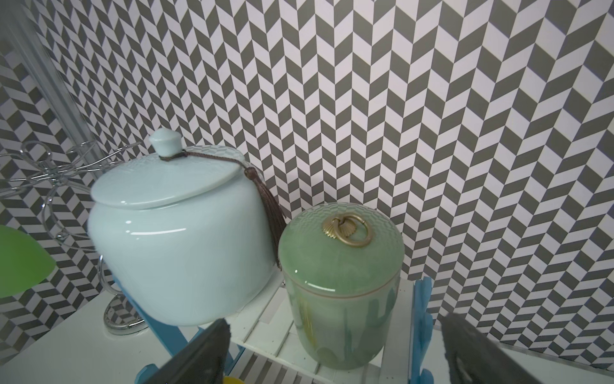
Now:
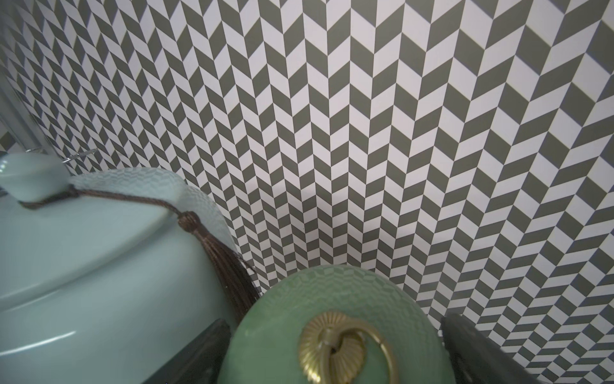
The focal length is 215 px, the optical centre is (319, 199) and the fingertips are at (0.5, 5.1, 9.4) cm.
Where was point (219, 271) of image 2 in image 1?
[265, 207]
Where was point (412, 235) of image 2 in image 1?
[403, 215]
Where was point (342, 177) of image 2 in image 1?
[345, 165]
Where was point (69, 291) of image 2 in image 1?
[186, 204]
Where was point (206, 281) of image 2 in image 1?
[259, 211]
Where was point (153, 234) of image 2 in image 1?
[232, 178]
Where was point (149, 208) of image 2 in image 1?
[229, 163]
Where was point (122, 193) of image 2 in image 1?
[212, 155]
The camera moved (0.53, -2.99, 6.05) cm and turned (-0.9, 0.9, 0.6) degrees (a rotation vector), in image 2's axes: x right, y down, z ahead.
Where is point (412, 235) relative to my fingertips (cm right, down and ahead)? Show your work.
Same point in image 1: (403, 215)
Lens distortion: small
Corrected for the turn = (403, 215) rotated by (0.9, -0.9, -0.6) degrees = (399, 211)
Disparity in y = 211 − 235 = -24 px
Pixels from centre = 211 − 199 = 12 px
Depth = (focal length × move down − pixels from centre × move ahead) / disparity = (215 × (-2.99) − 12 × 6.05) / (-24) = (-642.85 − 72.6) / (-24) = -715.45 / (-24) = 29.8 cm
Right of the camera ≈ 12.7 cm
Down from the camera ≈ 4.6 cm
Offset = (right, down, depth) − fingertips = (12.7, 4.6, 29.8) − (0.5, 5.1, 9.4) = (12.2, -0.5, 20.4) cm
Between the fingers? no
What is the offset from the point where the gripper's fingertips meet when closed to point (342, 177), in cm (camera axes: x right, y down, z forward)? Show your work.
Same point in image 1: (345, 165)
Lens distortion: small, but non-square pixels can throw off triangulation
Depth ≈ 28.1 cm
Right of the camera ≈ 2.9 cm
Down from the camera ≈ -2.7 cm
Offset = (right, down, depth) − fingertips = (2.9, -2.7, 28.1) − (0.5, 5.1, 9.4) = (2.4, -7.8, 18.7) cm
Between the fingers? no
